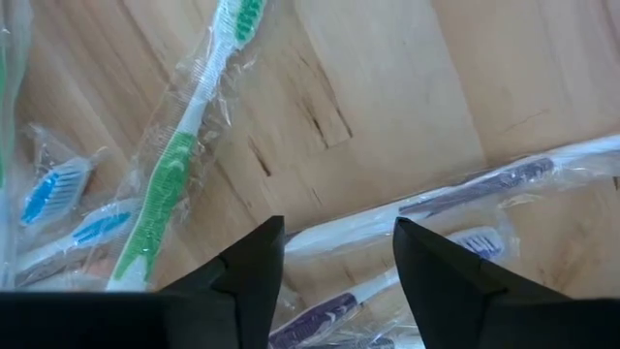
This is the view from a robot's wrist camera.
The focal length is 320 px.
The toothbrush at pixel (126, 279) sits 8.6 centimeters from the gripper's fingertips.
